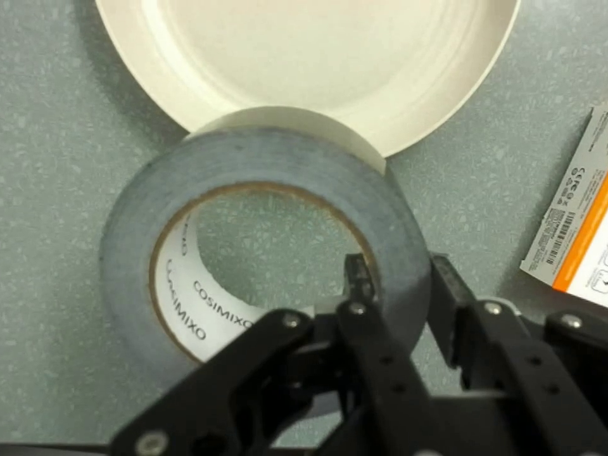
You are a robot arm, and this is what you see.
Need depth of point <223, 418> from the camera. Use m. 0.088 metres.
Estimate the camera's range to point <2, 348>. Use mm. 339 millimetres.
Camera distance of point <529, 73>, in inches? 12.5 inches.
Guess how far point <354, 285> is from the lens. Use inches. 5.7 inches.
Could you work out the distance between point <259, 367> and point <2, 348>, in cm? 32.1 centimetres.
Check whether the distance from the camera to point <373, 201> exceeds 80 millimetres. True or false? True.
